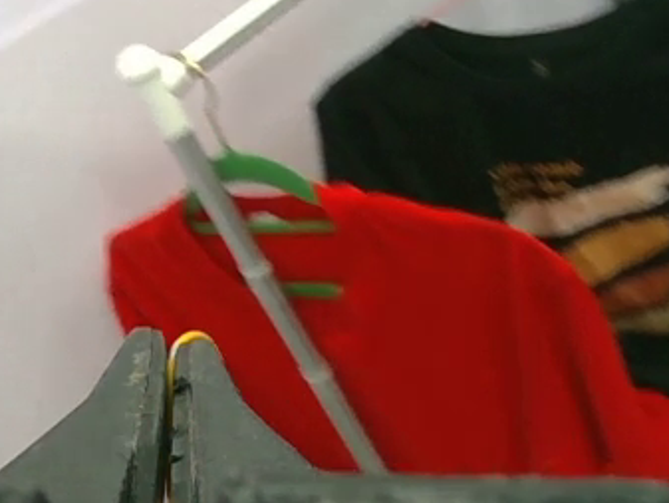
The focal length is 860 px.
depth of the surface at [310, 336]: 70.3 centimeters
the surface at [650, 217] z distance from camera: 83.9 centimeters
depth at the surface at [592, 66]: 77.2 centimeters
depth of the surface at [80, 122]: 74.5 centimeters
